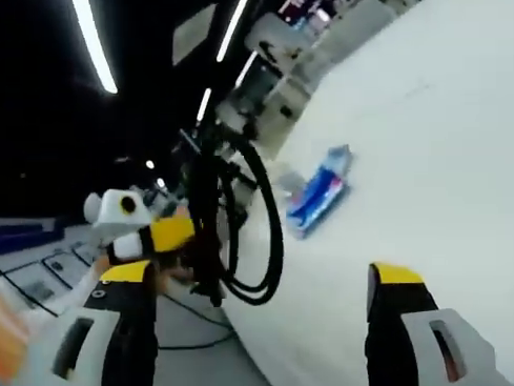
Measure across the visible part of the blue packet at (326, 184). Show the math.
Actual span ~ 20.1 cm
Opposite edges: (292, 231), (350, 152)
Apparent span = sqrt((350 - 292)**2 + (231 - 152)**2) = 98 px
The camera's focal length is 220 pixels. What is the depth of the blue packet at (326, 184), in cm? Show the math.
Distance = focal length * actual span / apparent span = 220 * 20.1 / 98 = 45.1 cm
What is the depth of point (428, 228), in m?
0.190
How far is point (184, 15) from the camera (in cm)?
273.9
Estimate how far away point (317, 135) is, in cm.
71.1
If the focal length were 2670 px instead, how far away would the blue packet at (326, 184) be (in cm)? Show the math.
Distance = focal length * actual span / apparent span = 2670 * 20.1 / 98 = 547.6 cm
